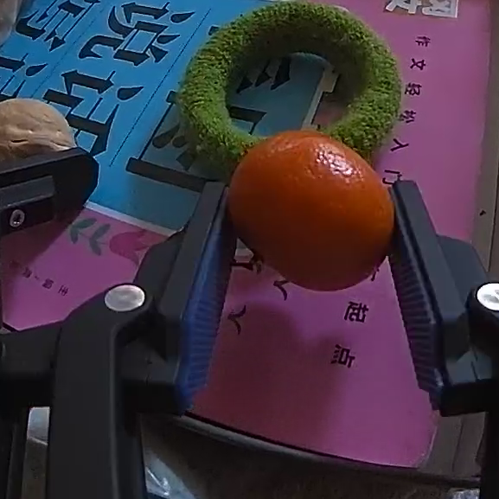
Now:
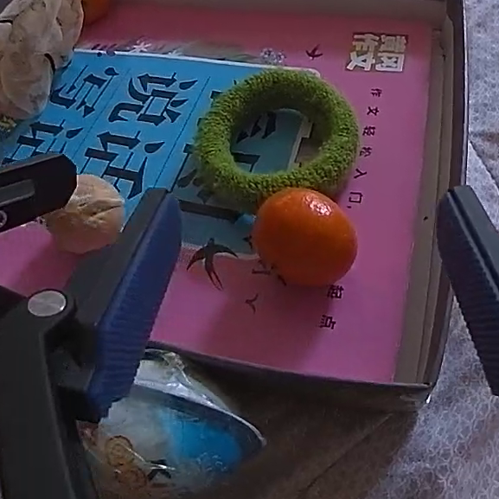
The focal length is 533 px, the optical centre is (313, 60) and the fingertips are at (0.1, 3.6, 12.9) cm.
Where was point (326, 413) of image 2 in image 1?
[331, 482]
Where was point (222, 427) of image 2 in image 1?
out of view
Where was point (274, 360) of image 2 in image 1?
[263, 418]
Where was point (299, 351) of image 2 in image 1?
[300, 403]
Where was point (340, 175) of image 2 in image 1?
[375, 145]
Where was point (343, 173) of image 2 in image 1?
[379, 143]
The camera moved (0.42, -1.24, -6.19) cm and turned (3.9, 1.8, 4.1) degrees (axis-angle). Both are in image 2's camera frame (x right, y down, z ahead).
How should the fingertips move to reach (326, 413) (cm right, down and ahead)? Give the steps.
In image 1: (331, 482)
Lens distortion: too large to triangulate
Depth by eye ≈ 15.5 cm
Right of the camera ≈ 0.5 cm
Down from the camera ≈ 12.2 cm
From the fingertips = (right, down, depth) − fingertips = (0.5, 12.2, 15.5) − (0.1, 3.6, 12.9) = (0.4, 8.6, 2.6) cm
Would closing now pinch that exact spot? no
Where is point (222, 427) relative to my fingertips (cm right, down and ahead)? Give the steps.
In image 1: out of view, so can't triangulate
Depth by eye ≈ 12.4 cm
Right of the camera ≈ -2.6 cm
Down from the camera ≈ 10.5 cm
From the fingertips = (right, down, depth) − fingertips = (-2.6, 10.5, 12.4) − (0.1, 3.6, 12.9) = (-2.7, 6.9, -0.5) cm
Would closing now pinch that exact spot? no
